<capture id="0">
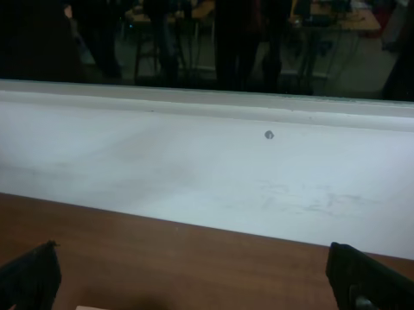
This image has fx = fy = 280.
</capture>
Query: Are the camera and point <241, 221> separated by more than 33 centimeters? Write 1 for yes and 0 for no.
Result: 1
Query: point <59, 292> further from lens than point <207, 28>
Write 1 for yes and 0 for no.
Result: 1
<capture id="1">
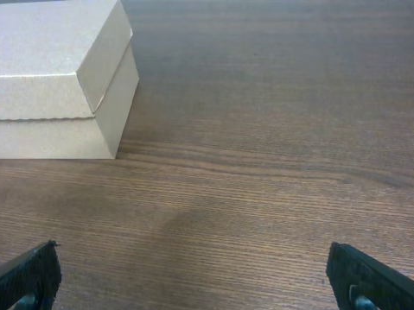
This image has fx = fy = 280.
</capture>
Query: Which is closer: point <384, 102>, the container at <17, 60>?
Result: the container at <17, 60>
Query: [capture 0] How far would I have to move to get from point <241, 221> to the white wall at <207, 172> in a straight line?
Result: around 18.3 centimeters
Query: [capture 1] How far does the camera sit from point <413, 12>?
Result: around 45.4 centimeters
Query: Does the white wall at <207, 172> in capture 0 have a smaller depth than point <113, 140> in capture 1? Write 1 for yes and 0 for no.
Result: 0
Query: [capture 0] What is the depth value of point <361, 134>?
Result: around 51.2 centimeters
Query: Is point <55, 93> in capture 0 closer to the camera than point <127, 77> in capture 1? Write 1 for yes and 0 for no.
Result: 0
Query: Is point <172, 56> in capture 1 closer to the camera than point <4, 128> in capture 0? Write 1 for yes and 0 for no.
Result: 1
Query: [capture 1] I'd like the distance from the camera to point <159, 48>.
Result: around 41.7 centimeters
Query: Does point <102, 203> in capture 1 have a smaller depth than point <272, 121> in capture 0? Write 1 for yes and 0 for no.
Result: 1
